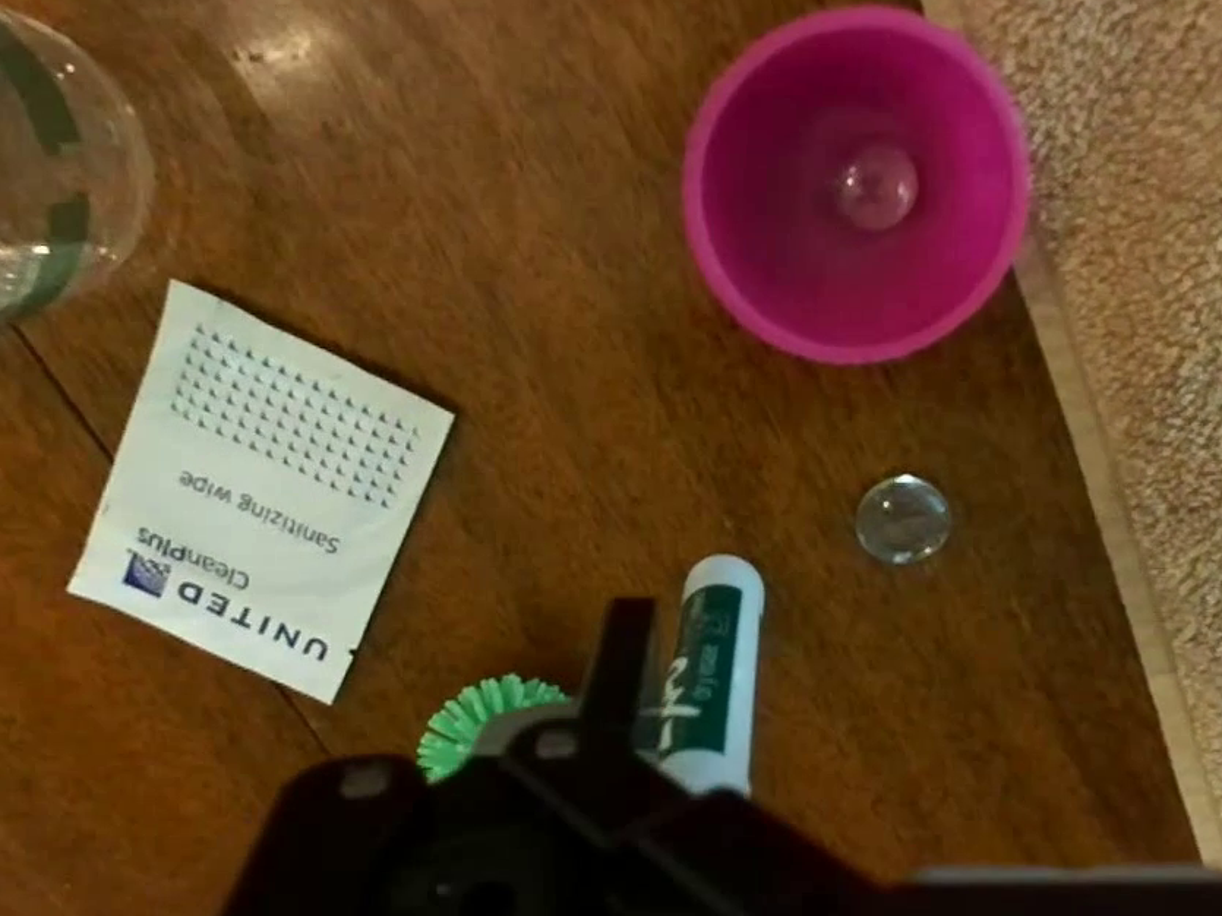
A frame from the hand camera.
> Can you estimate how wide the white sachet @ [262, 501] actually is?
6 centimeters.
> Need the farther of the table @ [583, 325] and the green-labelled white marker @ [714, 666] from the camera.
The table.
> Of the white sachet @ [262, 501] and the pink bowl @ [773, 212], which one is farther from the camera?
The white sachet.
